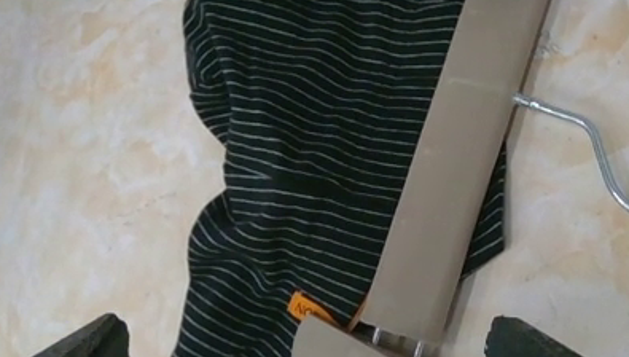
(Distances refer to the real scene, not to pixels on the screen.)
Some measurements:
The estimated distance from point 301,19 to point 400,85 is 5.3 centimetres.
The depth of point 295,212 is 26.9 centimetres.
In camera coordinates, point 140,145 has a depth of 40.1 centimetres.
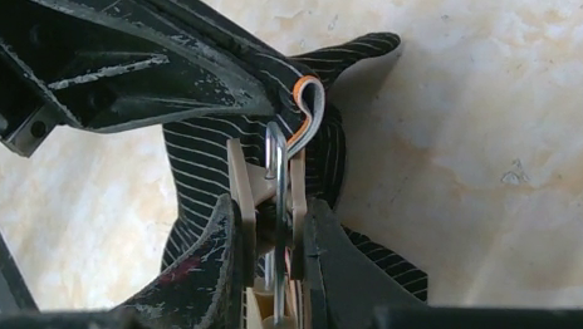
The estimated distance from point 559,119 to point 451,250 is 7.4 centimetres.
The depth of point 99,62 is 17.8 centimetres.
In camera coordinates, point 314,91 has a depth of 15.1 centimetres.
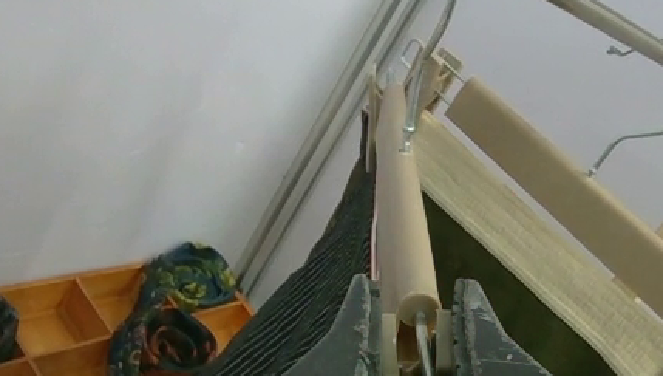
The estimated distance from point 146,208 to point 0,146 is 18.8 centimetres.
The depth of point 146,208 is 75.5 centimetres.
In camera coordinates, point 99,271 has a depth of 76.3 centimetres.
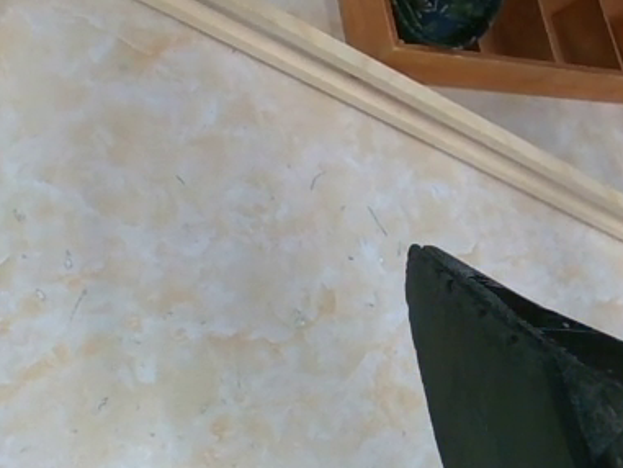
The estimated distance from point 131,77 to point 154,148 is 5.0 centimetres.
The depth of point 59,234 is 39.3 centimetres.
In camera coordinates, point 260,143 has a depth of 48.6 centimetres.
